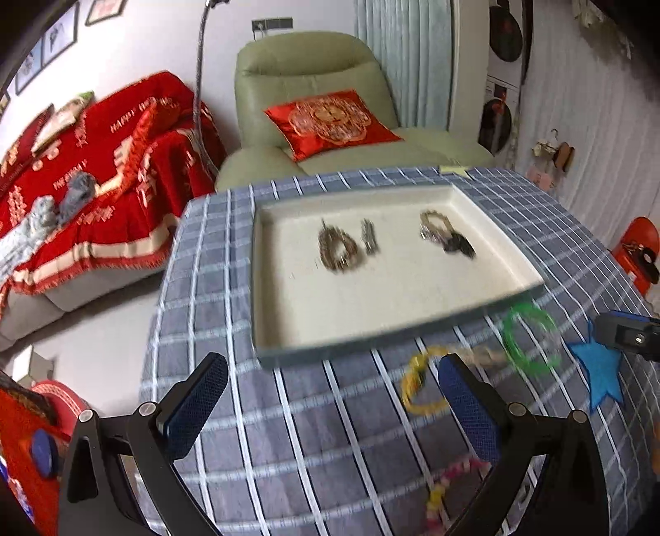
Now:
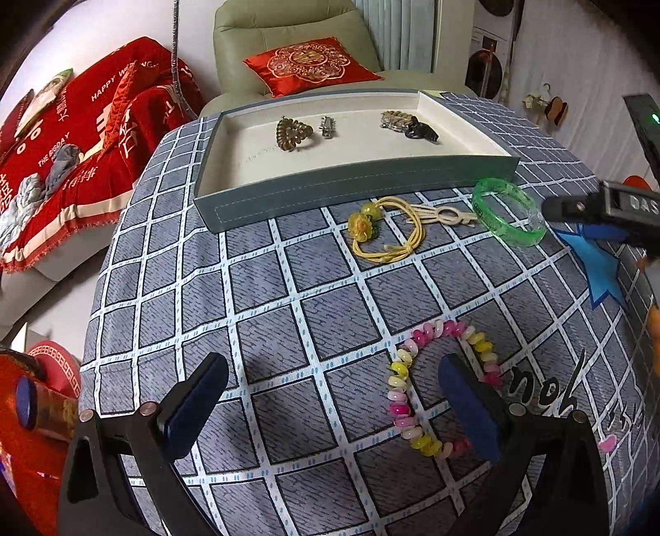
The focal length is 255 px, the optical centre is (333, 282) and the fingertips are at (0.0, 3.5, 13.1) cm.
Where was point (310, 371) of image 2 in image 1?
[371, 504]
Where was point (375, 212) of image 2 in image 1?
[422, 366]
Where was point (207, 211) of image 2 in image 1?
[265, 359]
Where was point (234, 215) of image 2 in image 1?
[290, 358]
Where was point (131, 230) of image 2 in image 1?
[172, 343]
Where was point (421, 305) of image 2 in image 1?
[455, 449]
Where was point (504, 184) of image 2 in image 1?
[531, 306]
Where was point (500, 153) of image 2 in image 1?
[533, 276]
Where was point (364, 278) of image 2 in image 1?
[412, 429]
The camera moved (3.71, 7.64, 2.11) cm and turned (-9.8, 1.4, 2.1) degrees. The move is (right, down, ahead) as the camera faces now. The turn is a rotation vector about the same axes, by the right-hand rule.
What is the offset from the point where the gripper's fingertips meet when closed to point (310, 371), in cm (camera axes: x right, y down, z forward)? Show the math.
In image 1: (371, 504)
Lens distortion: too large to triangulate
Depth by eye ≈ 12.0 cm
Right of the camera ≈ -1.1 cm
Down from the camera ≈ 4.4 cm
Offset = (right, down, depth) − fingertips = (-1.1, 4.4, 12.0) − (0.0, 3.5, 13.1) = (-1.1, 0.9, -1.1) cm
Would closing now pinch that exact spot? yes
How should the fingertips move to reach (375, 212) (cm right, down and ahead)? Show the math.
In image 1: (422, 366)
Lens distortion: too large to triangulate
Depth by eye ≈ 16.9 cm
Right of the camera = (x − centre x) × depth ÷ focal length = (375 − 333) × 16.9 ÷ 255 = 2.8 cm
Down from the camera = (y − centre y) × depth ÷ focal length = (212 − 282) × 16.9 ÷ 255 = -4.6 cm
Offset = (right, down, depth) − fingertips = (2.8, -4.6, 16.9) − (0.0, 3.5, 13.1) = (2.8, -8.1, 3.8) cm
Would closing now pinch that exact spot? no
